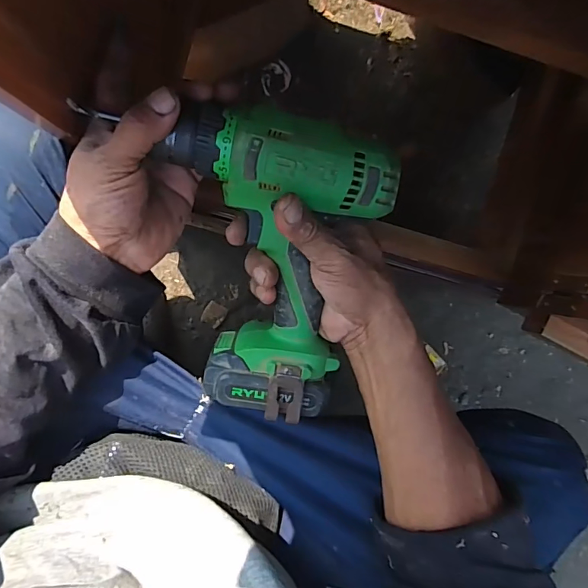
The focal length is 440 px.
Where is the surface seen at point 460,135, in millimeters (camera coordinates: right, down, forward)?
(262, -250, 691)

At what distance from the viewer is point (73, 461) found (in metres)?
0.34

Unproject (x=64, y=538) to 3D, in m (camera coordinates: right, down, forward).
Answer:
(-0.163, 0.173, 0.311)

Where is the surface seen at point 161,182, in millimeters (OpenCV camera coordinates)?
(-91, -77, 302)

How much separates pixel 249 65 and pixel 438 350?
0.52 m

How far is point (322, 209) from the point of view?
287 millimetres

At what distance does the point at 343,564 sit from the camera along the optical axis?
35.9cm

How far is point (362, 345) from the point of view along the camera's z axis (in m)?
0.31

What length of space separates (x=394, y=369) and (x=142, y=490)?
206 mm

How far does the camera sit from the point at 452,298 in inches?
27.97

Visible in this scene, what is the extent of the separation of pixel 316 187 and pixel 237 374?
144mm

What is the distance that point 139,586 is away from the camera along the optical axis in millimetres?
294

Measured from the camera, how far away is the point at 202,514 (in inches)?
12.21

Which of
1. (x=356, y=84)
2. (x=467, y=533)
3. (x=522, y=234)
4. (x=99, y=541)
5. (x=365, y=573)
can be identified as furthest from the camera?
(x=356, y=84)

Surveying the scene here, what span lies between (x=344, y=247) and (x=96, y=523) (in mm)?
263

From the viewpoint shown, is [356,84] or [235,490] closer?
[235,490]

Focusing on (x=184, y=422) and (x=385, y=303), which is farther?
(x=184, y=422)

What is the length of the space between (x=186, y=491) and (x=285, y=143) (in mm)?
254

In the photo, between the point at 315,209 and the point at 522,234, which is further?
the point at 522,234

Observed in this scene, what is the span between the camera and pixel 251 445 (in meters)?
0.36

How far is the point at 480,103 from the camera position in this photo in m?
0.66

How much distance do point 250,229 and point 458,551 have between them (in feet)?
0.80

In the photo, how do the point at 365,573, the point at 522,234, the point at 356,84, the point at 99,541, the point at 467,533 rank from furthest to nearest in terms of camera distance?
the point at 356,84 > the point at 522,234 > the point at 365,573 > the point at 99,541 > the point at 467,533
